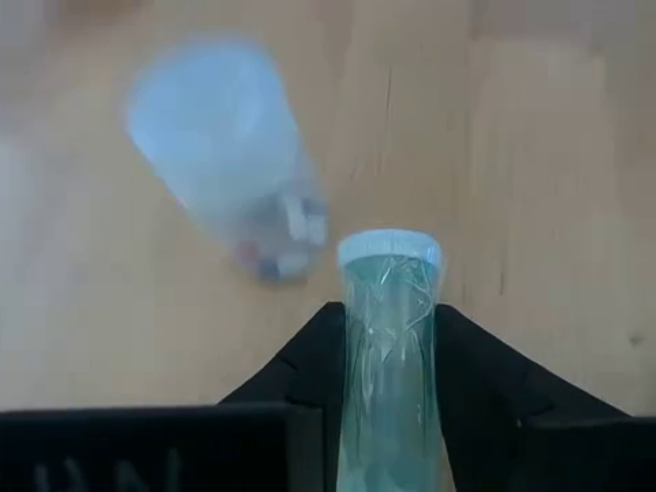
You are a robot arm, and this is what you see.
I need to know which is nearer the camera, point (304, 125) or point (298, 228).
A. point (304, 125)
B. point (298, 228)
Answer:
B.
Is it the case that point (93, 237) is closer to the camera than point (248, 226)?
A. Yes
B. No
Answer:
B.
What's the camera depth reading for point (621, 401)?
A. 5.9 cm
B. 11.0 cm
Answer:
B.
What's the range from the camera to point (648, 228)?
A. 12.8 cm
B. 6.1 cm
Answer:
A.
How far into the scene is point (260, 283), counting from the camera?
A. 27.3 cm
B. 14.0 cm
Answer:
B.
